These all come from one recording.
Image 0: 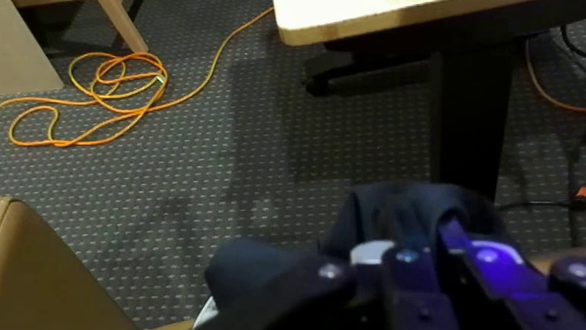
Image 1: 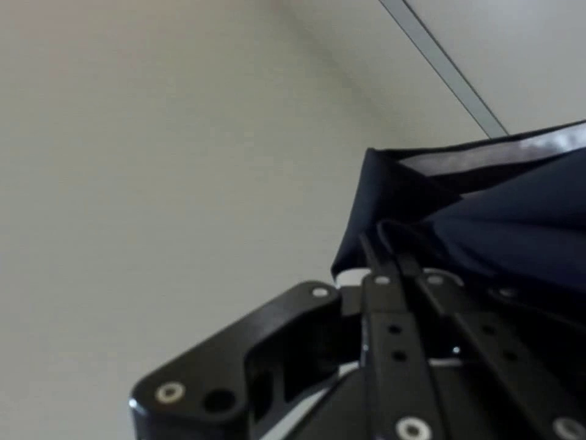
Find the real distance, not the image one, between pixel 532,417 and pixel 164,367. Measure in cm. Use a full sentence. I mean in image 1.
Going straight from pixel 532,417 to pixel 164,367 covers 7.0 cm.
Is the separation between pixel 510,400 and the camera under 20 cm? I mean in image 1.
Yep
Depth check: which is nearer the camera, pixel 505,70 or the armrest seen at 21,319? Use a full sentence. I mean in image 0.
Measured from the camera, the closer of pixel 505,70 and the armrest seen at 21,319 is the armrest seen at 21,319.
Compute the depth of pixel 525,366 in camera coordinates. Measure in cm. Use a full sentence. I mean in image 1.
The scene depth at pixel 525,366 is 8.4 cm.
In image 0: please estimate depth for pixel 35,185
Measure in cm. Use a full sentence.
The distance between the lens and pixel 35,185 is 121.5 cm.
